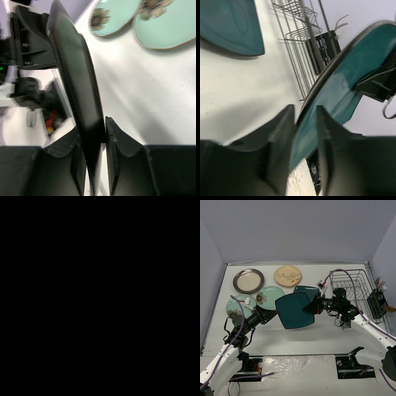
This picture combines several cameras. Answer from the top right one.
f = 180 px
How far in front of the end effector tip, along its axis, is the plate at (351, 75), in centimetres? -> 7.1 cm or so.
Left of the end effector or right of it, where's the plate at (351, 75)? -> Right, I think.
